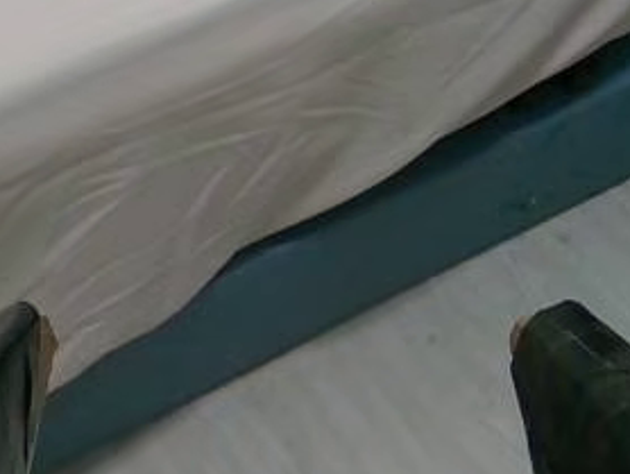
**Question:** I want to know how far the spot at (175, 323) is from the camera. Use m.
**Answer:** 0.727 m.

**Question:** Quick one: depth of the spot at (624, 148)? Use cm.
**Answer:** 96.1 cm.

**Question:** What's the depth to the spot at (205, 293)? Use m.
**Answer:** 0.715 m.

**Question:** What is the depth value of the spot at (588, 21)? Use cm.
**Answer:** 73.6 cm.

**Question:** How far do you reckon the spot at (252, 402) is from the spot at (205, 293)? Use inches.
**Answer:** 7.1 in.

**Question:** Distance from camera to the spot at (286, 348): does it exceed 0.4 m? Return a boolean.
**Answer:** True

